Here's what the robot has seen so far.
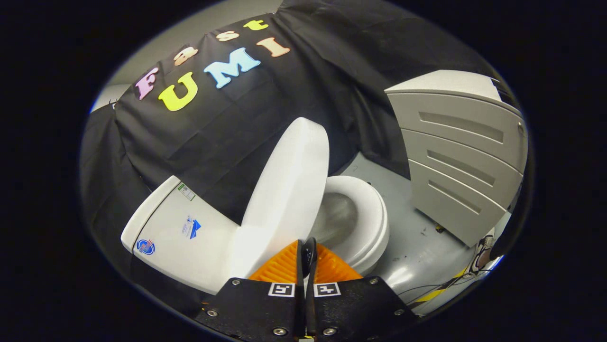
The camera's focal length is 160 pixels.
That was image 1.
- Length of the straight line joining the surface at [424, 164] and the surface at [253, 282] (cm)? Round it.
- 46 cm
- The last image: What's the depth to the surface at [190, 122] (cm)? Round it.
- 74 cm
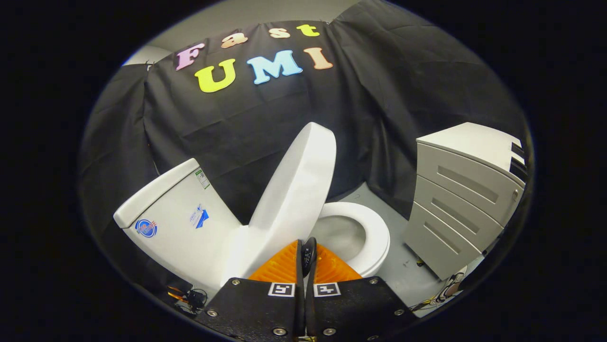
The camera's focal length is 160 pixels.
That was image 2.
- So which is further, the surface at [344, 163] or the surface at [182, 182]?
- the surface at [344, 163]
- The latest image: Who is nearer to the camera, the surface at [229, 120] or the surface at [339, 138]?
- the surface at [229, 120]
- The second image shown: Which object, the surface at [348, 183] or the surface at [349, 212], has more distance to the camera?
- the surface at [348, 183]
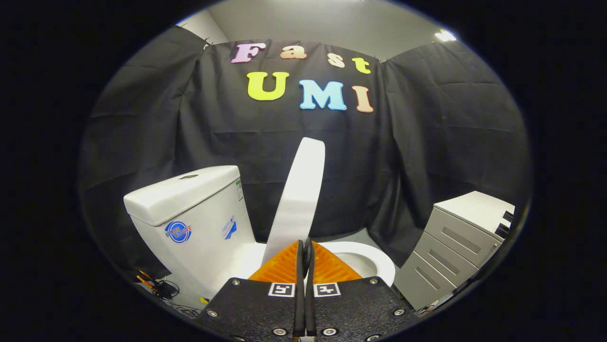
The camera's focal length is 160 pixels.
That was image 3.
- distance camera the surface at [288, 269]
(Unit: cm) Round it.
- 9 cm
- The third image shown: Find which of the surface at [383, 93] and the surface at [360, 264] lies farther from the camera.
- the surface at [383, 93]
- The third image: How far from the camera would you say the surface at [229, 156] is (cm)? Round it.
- 90 cm
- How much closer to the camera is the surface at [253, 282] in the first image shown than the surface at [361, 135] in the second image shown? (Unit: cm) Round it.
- 103 cm
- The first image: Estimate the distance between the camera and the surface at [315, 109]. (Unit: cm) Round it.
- 96 cm
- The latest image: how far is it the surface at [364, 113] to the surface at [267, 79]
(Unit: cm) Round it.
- 82 cm
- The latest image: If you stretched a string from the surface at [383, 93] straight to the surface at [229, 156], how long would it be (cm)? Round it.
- 139 cm
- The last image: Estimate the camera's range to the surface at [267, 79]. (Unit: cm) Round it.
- 92 cm
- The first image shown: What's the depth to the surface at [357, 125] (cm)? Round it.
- 104 cm
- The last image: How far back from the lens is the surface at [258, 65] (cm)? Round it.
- 87 cm
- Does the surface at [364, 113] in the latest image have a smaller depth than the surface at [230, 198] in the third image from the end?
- no
